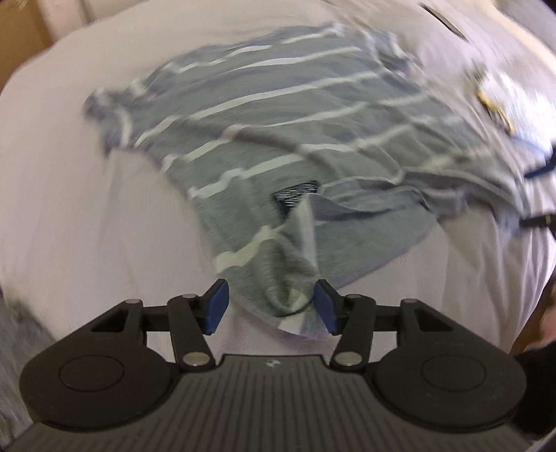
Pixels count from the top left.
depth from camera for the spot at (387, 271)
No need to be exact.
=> 21 cm
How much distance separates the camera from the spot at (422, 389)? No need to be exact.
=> 5 cm
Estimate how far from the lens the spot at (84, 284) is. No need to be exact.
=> 22 cm
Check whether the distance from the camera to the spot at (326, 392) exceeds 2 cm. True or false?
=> True
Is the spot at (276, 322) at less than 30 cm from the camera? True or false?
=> True
